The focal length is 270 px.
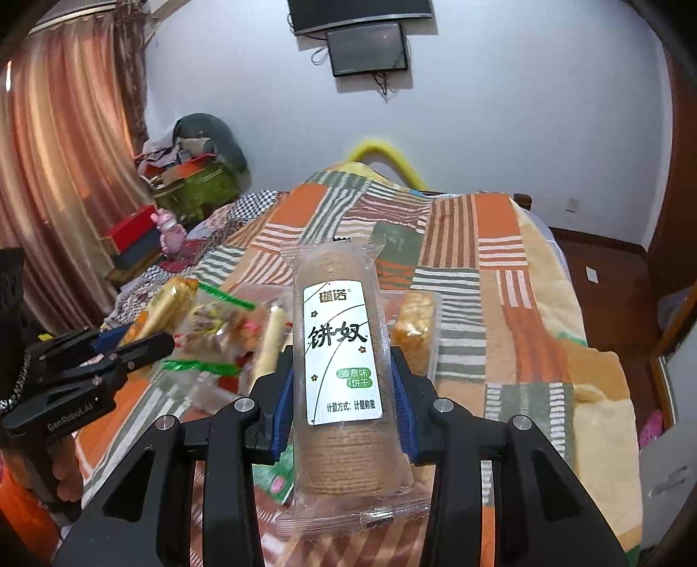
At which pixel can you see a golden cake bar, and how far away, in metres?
(414,322), 0.203 metres

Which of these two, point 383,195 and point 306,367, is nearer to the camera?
point 306,367

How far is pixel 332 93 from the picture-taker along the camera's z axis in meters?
1.210

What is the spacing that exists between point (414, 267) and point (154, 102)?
2.360 meters

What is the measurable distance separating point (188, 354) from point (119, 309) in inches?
30.66

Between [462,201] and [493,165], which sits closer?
[462,201]

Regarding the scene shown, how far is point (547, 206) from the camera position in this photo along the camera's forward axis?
123.6 cm

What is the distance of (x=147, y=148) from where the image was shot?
1.373 metres

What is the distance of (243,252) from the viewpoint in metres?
0.637

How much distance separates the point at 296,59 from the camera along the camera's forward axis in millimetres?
1092

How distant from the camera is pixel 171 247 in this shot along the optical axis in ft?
3.206

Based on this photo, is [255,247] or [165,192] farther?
[165,192]

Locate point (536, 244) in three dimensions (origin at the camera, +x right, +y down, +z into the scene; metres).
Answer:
(0.398, -0.091, 0.436)

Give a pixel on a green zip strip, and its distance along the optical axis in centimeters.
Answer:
(201, 367), 23.0 centimeters

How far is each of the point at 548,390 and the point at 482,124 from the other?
1437 millimetres

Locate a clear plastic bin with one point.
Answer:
(212, 397)

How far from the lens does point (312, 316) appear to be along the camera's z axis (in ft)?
0.332

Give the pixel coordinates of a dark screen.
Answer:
(368, 48)

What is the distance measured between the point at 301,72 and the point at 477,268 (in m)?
1.454

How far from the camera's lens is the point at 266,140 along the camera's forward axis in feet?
4.882

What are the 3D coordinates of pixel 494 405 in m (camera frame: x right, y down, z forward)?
(0.145, 0.109, 0.207)
